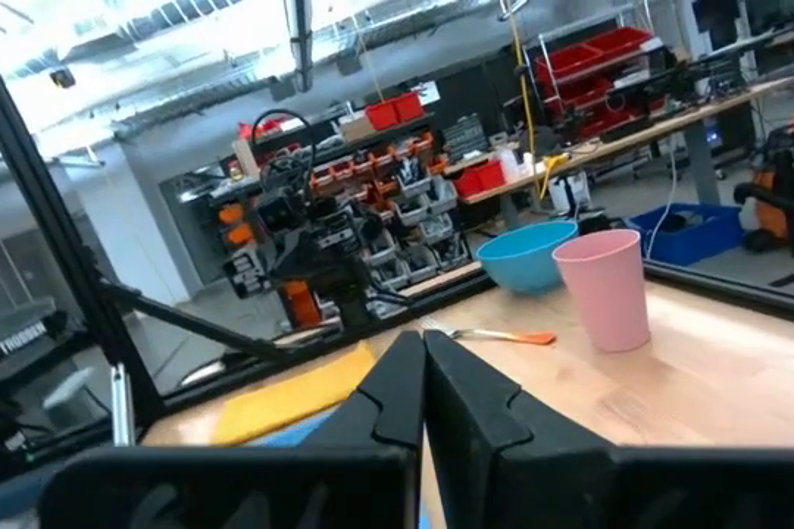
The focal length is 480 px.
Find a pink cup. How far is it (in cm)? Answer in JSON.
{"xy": [597, 259], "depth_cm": 43.8}
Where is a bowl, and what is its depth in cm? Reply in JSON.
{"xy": [509, 265], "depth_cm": 66.5}
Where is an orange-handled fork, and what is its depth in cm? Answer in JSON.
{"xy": [538, 338], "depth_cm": 55.2}
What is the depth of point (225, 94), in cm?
492.4
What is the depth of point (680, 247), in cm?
252.7
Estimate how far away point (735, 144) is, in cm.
355.2
